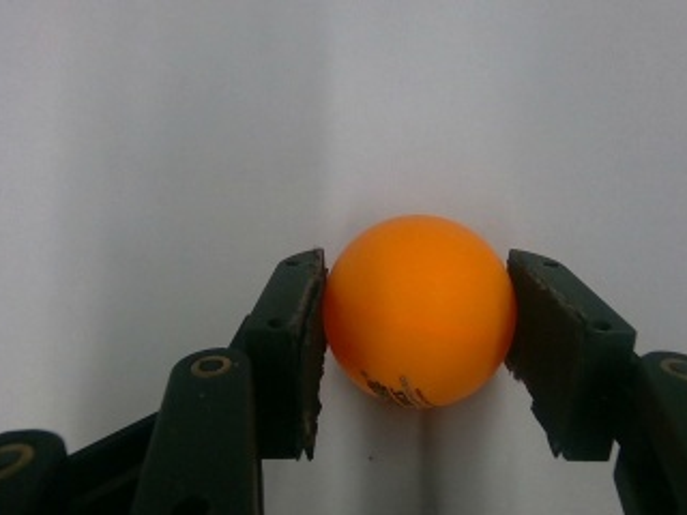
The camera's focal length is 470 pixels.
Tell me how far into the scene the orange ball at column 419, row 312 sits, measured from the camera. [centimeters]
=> ~7.4 centimeters
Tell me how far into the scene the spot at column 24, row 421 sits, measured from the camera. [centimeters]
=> ~13.5 centimeters
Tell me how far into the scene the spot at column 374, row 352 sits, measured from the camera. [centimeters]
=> ~7.6 centimeters
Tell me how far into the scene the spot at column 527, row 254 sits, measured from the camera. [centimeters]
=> ~9.2 centimeters
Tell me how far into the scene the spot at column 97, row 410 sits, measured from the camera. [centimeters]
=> ~13.3 centimeters
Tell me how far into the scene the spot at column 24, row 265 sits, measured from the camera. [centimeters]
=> ~14.0 centimeters
